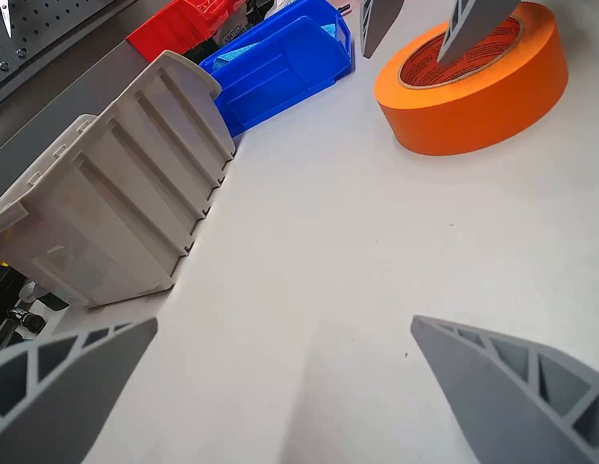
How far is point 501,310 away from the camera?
0.506ft

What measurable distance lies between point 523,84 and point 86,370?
8.96 inches

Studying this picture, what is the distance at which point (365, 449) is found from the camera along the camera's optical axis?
146 mm

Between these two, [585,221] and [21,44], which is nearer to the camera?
[585,221]

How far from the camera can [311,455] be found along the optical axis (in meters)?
0.156

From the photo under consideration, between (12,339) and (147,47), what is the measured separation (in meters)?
0.490

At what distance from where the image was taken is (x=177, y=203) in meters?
0.328

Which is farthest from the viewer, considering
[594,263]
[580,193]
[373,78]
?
[373,78]

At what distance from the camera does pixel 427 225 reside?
0.205 meters

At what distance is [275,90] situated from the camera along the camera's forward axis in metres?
0.413

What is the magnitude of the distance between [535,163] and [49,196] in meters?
0.280

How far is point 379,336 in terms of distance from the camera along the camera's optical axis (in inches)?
6.97

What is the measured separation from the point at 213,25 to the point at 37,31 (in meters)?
0.268

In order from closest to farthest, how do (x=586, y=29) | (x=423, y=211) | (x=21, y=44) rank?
(x=423, y=211)
(x=586, y=29)
(x=21, y=44)

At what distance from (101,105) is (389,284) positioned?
0.545 metres

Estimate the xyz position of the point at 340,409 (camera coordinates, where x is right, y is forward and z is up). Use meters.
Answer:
(0.018, 0.163, -0.075)

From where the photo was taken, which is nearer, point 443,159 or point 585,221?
point 585,221

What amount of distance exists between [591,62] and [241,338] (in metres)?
0.268

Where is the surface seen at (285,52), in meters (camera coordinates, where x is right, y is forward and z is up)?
(-0.013, 0.381, 0.180)

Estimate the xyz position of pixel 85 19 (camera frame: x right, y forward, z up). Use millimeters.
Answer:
(-354, 582, 353)

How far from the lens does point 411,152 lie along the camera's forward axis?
25.3 cm

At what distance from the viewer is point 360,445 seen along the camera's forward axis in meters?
0.148

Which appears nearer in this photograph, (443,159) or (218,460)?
(218,460)
